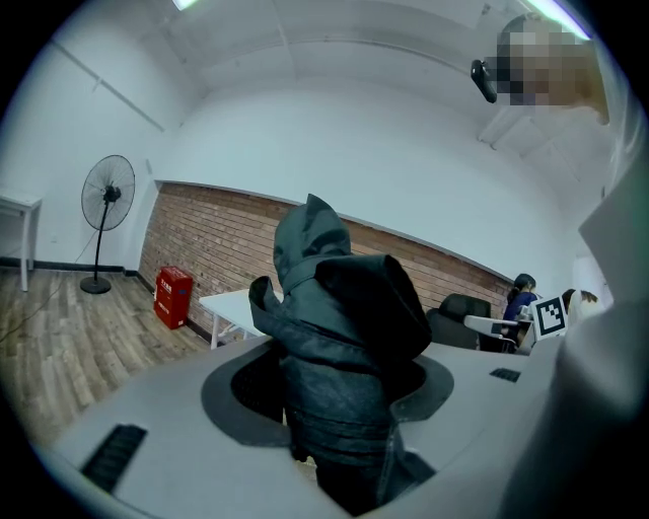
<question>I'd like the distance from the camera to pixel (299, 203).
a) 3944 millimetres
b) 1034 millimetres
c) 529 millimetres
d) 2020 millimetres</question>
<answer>b</answer>
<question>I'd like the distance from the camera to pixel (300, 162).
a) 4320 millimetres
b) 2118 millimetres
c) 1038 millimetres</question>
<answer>c</answer>
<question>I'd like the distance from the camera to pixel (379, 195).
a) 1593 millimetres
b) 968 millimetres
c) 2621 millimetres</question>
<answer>b</answer>
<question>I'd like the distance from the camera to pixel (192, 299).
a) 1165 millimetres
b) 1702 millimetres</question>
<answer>a</answer>
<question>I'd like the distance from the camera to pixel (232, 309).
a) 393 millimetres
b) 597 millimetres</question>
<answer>b</answer>
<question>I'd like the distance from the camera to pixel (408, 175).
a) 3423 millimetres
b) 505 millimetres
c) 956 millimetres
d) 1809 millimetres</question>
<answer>c</answer>
